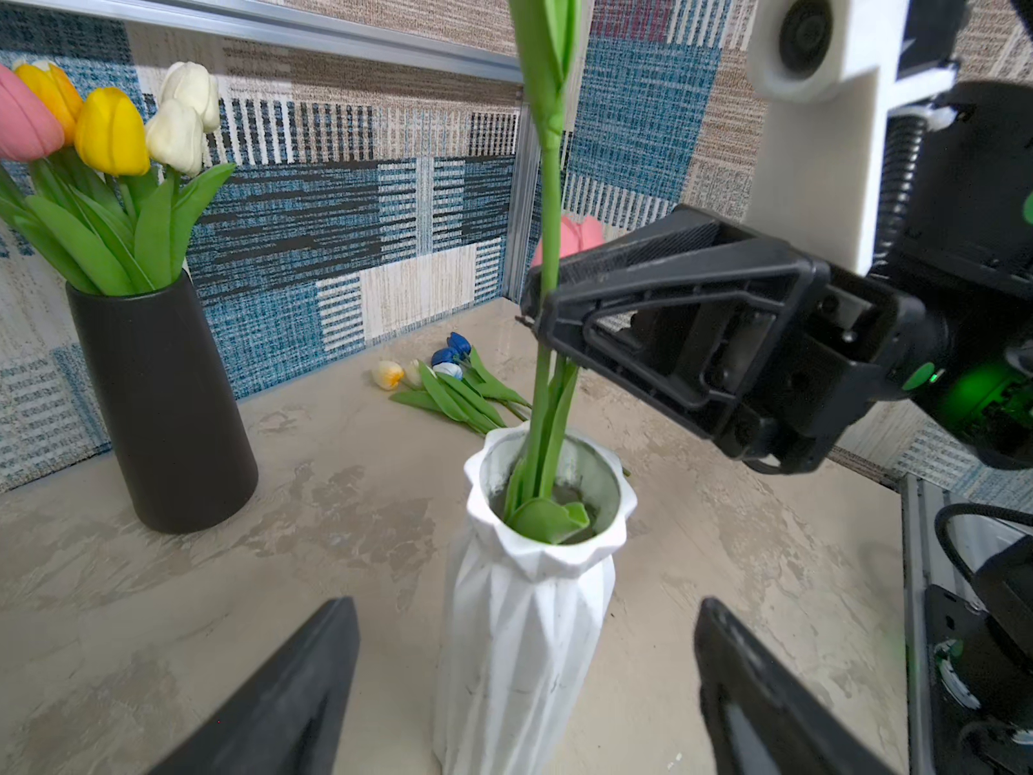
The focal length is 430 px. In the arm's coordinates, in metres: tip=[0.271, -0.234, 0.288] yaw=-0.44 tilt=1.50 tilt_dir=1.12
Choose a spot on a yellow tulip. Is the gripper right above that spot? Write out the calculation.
Yellow tulip: pixel (113, 152)
Where the gripper would land: below the picture
Offset right in the picture ~ -0.247 m
Offset up in the picture ~ 0.235 m
Picture right, in the arm's axes = (cos(yaw), sin(yaw)) = (cos(-0.44), sin(-0.44)) = (0.905, -0.426)
Picture up, in the arm's axes = (-sin(yaw), cos(yaw)) = (0.426, 0.905)
Move = offset right * picture right + offset up * picture up = -0.247 * (0.905, -0.426) + 0.235 * (0.426, 0.905) = (-0.123, 0.318) m
Goal = tip + move = (0.271, -0.234) + (-0.123, 0.318) = (0.148, 0.084) m
Distance to move = sqrt((-0.123)**2 + 0.318**2) = 0.341 m
Lined up (within 0.02 m)? 0.341 >= 0.02, so no
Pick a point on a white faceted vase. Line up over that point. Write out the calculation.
White faceted vase: pixel (530, 590)
Where the gripper would land: below the picture
Offset right in the picture ~ 0.011 m
Offset up in the picture ~ 0.045 m
Picture right, in the arm's axes = (cos(yaw), sin(yaw)) = (cos(-0.44), sin(-0.44)) = (0.905, -0.426)
Picture up, in the arm's axes = (-sin(yaw), cos(yaw)) = (0.426, 0.905)
Move = offset right * picture right + offset up * picture up = 0.011 * (0.905, -0.426) + 0.045 * (0.426, 0.905) = (0.029, 0.036) m
Goal = tip + move = (0.271, -0.234) + (0.029, 0.036) = (0.300, -0.198) m
Distance to move = sqrt(0.029**2 + 0.036**2) = 0.046 m
Lined up before the move (within 0.02 m)? 0.046 >= 0.02, so no
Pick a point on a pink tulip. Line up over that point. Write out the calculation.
Pink tulip: pixel (22, 117)
Where the gripper would land: below the picture
Offset right in the picture ~ -0.270 m
Offset up in the picture ~ 0.211 m
Picture right, in the arm's axes = (cos(yaw), sin(yaw)) = (cos(-0.44), sin(-0.44)) = (0.905, -0.426)
Picture up, in the arm's axes = (-sin(yaw), cos(yaw)) = (0.426, 0.905)
Move = offset right * picture right + offset up * picture up = -0.270 * (0.905, -0.426) + 0.211 * (0.426, 0.905) = (-0.154, 0.306) m
Goal = tip + move = (0.271, -0.234) + (-0.154, 0.306) = (0.117, 0.072) m
Distance to move = sqrt((-0.154)**2 + 0.306**2) = 0.343 m
Lined up before the move (within 0.02 m)? 0.343 >= 0.02, so no
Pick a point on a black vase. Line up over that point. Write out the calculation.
Black vase: pixel (147, 343)
Where the gripper would land: below the picture
Offset right in the picture ~ -0.258 m
Offset up in the picture ~ 0.228 m
Picture right, in the arm's axes = (cos(yaw), sin(yaw)) = (cos(-0.44), sin(-0.44)) = (0.905, -0.426)
Picture up, in the arm's axes = (-sin(yaw), cos(yaw)) = (0.426, 0.905)
Move = offset right * picture right + offset up * picture up = -0.258 * (0.905, -0.426) + 0.228 * (0.426, 0.905) = (-0.136, 0.316) m
Goal = tip + move = (0.271, -0.234) + (-0.136, 0.316) = (0.135, 0.082) m
Distance to move = sqrt((-0.136)**2 + 0.316**2) = 0.344 m
Lined up before the move (within 0.02 m)? 0.344 >= 0.02, so no
